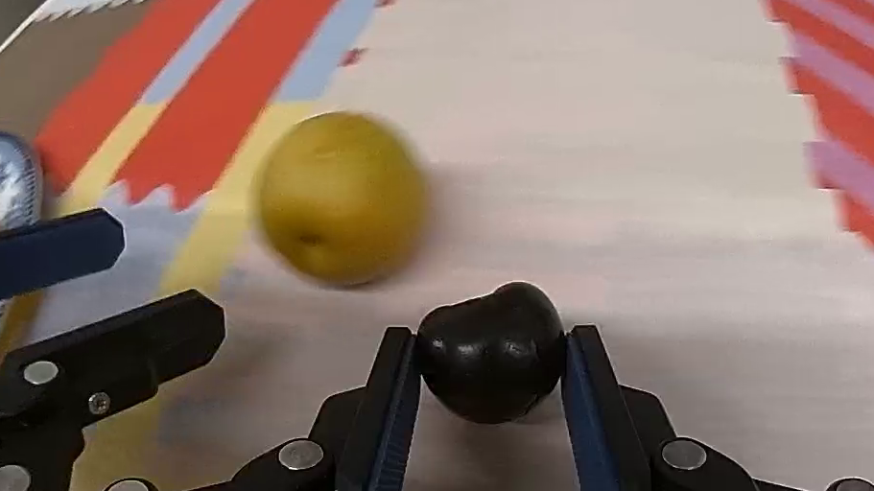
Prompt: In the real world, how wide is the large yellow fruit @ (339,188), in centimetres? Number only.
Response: 4.6

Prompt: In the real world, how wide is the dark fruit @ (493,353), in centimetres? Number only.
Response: 2.7

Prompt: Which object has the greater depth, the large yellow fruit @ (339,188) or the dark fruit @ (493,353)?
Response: large yellow fruit

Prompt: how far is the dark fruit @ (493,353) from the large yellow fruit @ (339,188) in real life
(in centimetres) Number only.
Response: 5.9

